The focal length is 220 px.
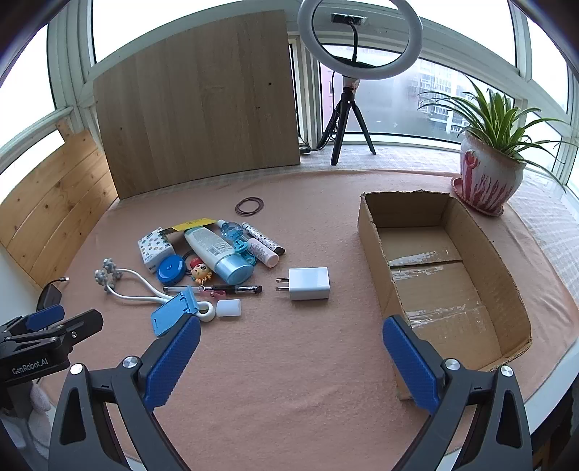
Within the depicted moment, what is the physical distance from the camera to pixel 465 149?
30.9 cm

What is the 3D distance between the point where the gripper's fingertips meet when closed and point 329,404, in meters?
0.126

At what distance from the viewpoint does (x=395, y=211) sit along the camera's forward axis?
0.998 ft

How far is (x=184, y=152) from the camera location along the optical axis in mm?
469

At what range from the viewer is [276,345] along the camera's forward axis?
22.5cm

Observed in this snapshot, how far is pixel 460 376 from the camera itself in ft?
0.174

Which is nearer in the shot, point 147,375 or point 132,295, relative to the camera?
point 147,375

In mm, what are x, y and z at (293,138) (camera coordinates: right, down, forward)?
(7, -260, 467)

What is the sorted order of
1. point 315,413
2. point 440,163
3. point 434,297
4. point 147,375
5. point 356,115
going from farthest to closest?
point 440,163 > point 356,115 > point 434,297 > point 315,413 > point 147,375

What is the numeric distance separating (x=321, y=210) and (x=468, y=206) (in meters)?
0.329

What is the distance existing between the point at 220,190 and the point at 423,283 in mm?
420

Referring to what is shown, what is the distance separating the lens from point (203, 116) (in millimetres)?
420

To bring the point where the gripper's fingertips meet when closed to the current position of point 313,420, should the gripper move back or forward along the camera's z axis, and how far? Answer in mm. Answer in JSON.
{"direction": "forward", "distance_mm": 37}

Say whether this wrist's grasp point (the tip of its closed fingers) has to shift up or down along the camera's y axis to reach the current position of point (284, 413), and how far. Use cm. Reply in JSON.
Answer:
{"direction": "down", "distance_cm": 11.9}

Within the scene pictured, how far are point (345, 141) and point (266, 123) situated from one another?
25.4 cm

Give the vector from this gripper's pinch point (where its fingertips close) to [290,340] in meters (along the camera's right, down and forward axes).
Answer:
(-0.001, 0.059, 0.099)

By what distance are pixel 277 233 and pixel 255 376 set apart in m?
0.211

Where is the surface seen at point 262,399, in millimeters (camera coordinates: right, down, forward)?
(-28, 146, 185)

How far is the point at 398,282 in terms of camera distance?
25.8 cm

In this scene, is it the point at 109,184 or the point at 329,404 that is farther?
the point at 109,184

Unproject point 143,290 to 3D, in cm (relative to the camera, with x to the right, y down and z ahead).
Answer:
(-22.6, 6.0, 28.8)

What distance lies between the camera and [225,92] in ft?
1.286

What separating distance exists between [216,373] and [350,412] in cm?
14.4

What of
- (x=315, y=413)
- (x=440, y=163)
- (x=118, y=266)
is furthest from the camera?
(x=440, y=163)

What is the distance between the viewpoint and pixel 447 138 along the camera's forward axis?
1.867 ft

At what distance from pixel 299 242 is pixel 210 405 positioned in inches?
9.70

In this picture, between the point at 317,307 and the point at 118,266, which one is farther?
the point at 118,266
